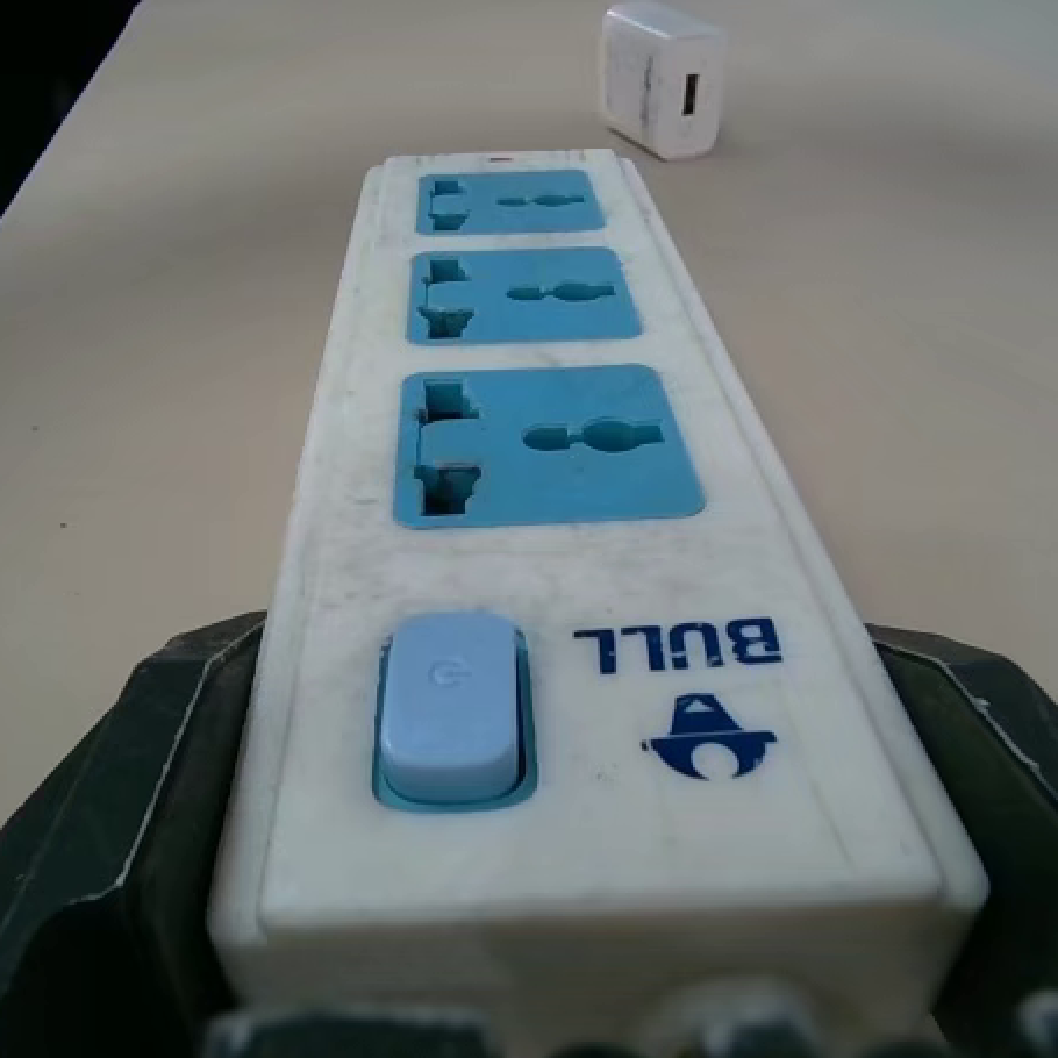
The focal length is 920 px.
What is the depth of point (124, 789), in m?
0.063
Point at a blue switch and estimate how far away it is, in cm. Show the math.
Location: (447, 731)
Edge pixels: (448, 612), (448, 803)
Size in the image = 803 − 612 = 191 px
True size ≈ 1.5 cm
Depth = focal length × true size / size in the image = 920 × 1.5 / 191 = 7.2 cm
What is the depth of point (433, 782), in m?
0.068
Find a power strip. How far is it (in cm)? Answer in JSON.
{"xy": [587, 766], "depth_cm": 6.9}
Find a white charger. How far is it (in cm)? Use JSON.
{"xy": [659, 52], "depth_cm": 26.2}
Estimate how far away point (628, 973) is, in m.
0.064
